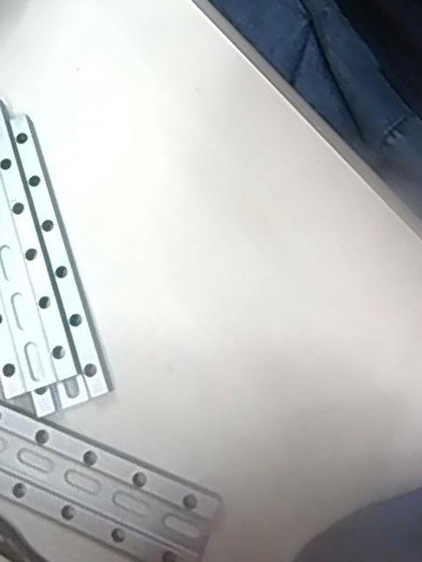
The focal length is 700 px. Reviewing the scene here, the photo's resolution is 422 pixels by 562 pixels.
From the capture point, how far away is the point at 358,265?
9.07 inches

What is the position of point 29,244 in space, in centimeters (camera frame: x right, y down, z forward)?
(-5.8, -1.2, 22.4)

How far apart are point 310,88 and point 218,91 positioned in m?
0.174

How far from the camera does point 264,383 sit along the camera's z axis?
22.8 cm

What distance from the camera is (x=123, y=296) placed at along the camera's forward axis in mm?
227

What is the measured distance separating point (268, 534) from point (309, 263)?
3.22 inches

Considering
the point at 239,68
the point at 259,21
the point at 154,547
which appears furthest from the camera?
the point at 259,21

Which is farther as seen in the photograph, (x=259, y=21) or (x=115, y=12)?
(x=259, y=21)

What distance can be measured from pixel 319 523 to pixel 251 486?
22 mm

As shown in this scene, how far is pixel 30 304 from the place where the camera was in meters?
0.220

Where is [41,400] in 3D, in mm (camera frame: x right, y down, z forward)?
(-52, 35, 219)

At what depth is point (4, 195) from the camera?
226 mm

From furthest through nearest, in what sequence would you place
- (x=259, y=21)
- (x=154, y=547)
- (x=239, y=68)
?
(x=259, y=21) → (x=239, y=68) → (x=154, y=547)

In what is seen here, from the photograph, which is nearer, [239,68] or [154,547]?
[154,547]

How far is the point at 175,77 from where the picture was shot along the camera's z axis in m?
0.236

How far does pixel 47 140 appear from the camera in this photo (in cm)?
23.2

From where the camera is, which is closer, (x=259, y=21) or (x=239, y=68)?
(x=239, y=68)

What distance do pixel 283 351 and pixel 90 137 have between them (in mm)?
95

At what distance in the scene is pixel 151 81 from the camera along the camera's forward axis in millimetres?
236

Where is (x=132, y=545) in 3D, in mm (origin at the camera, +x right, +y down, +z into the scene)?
(-23, 74, 214)

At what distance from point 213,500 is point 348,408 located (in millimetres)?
49

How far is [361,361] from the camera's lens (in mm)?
227

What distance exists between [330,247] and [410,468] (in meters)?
0.069
